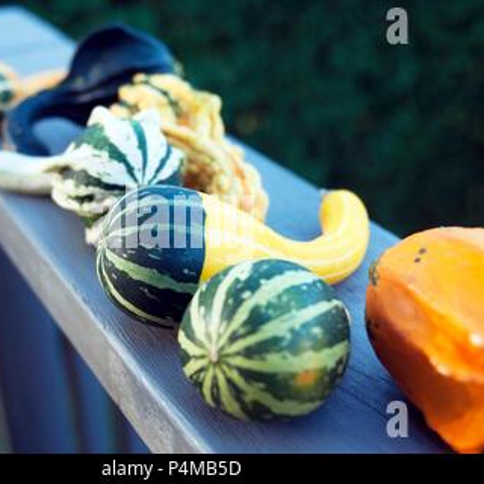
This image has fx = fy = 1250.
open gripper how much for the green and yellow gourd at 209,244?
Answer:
8 cm.
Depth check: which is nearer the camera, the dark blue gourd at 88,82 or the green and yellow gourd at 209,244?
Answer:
The green and yellow gourd.
